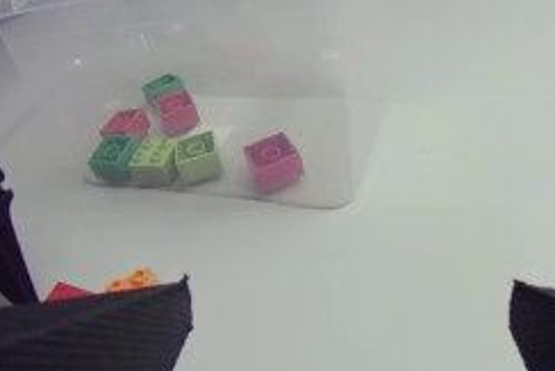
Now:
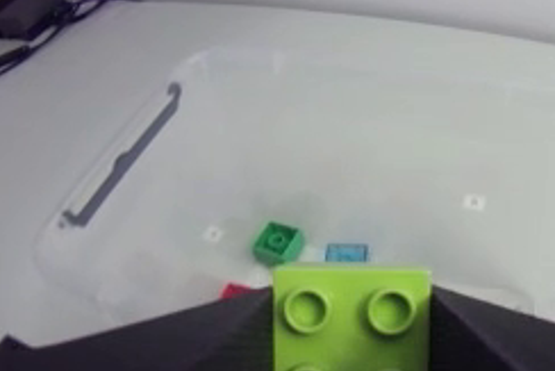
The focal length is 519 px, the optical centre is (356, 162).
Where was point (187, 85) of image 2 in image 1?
out of view
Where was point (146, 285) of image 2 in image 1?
[52, 143]
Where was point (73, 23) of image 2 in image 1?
hidden
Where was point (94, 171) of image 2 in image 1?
out of view
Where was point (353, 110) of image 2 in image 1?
out of view
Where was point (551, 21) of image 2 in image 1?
out of view
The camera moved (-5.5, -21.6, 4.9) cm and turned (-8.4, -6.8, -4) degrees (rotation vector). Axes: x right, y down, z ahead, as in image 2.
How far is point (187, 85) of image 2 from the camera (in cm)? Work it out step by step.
In image 1: out of view, so can't triangulate
Depth by eye: about 33.2 cm
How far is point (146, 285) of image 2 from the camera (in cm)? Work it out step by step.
In image 1: (52, 143)
Lens distortion: too large to triangulate
Depth by eye: about 42.6 cm
